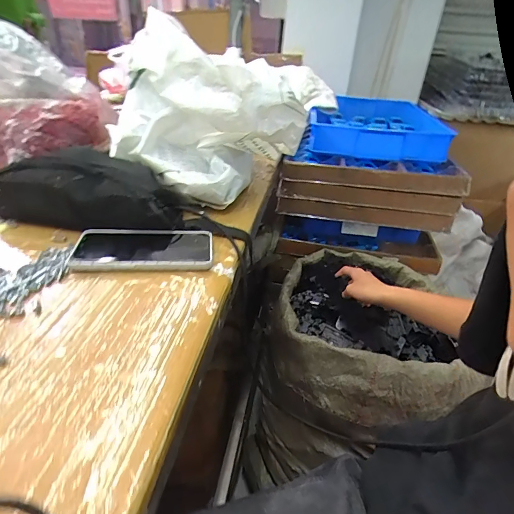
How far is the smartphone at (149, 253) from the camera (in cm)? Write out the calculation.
Edge pixels: (71, 252), (213, 252)
Real size across the line of sight ~ 18.0 cm
Size in the image = 213 - 71 = 142 px
Focal length ~ 350 px
Depth = focal length * real size / size in the image = 350 * 18.0 / 142 = 44.4 cm
